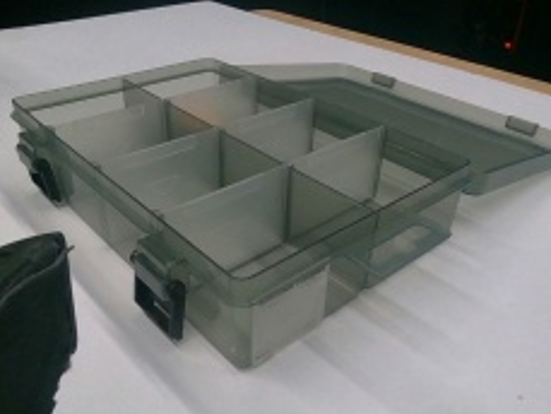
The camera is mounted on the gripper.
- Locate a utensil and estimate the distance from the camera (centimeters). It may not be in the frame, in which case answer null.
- null
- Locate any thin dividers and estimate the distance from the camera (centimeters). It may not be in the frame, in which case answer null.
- <258, 196>, 21.2 cm
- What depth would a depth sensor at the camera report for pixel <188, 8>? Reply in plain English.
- Estimated at 66.7 cm.
